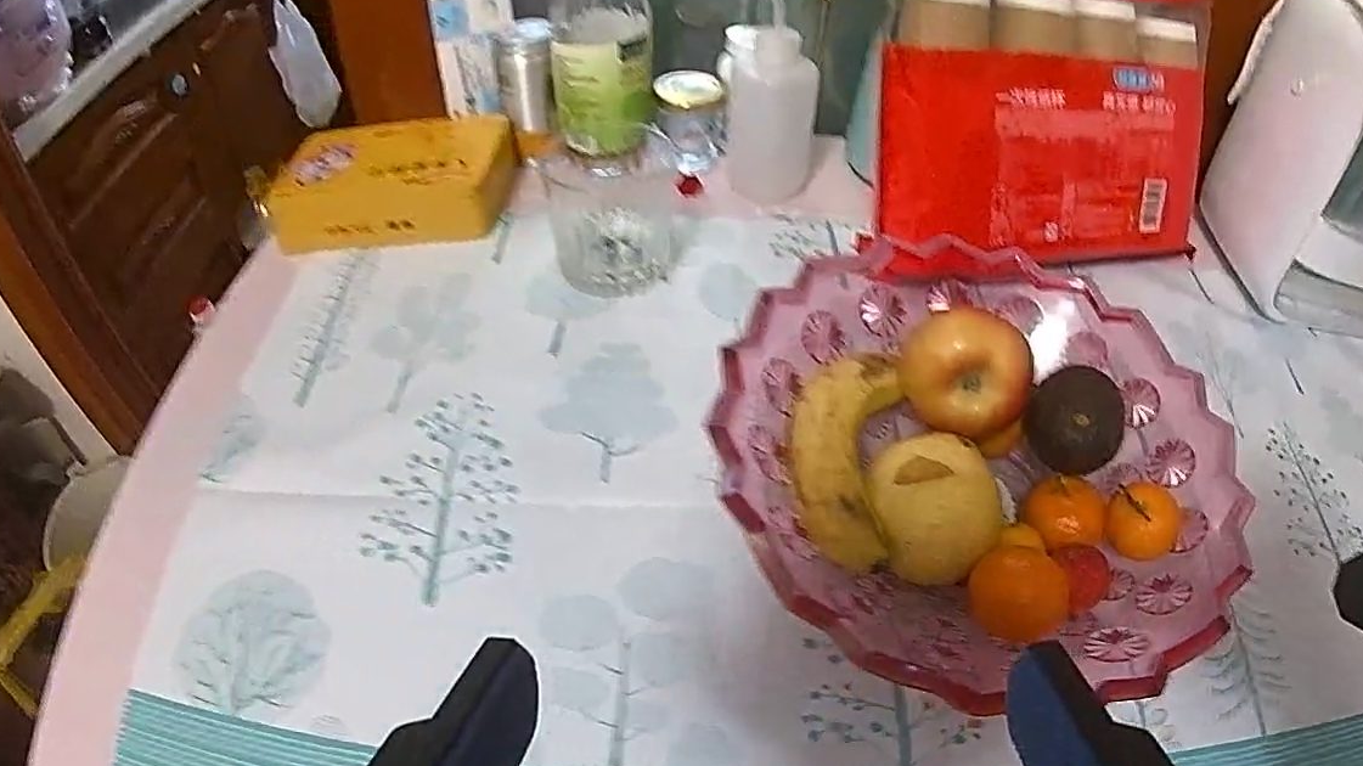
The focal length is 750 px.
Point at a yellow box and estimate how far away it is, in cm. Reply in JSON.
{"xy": [386, 184], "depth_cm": 45.7}
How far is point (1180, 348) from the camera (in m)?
0.49
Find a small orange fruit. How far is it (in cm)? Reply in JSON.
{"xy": [1020, 590], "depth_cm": 30.3}
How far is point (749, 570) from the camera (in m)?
0.36
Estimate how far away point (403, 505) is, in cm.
36.7
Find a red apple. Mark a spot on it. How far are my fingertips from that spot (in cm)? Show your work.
Where the fingertips would meet: pixel (760, 652), depth ≈ 13.1 cm
Red apple: pixel (966, 360), depth ≈ 33.2 cm
Ahead = object depth − fingertip depth = 33.2 − 13.1 = 20.1 cm
Right of the fingertips ≈ 9.4 cm
Down from the fingertips ≈ -7.9 cm
Distance = √(ahead² + right² + down²) = √(20.1² + 9.4² + (-7.9)²) = 23.6 cm
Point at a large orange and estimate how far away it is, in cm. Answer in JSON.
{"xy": [1142, 518], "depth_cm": 32.7}
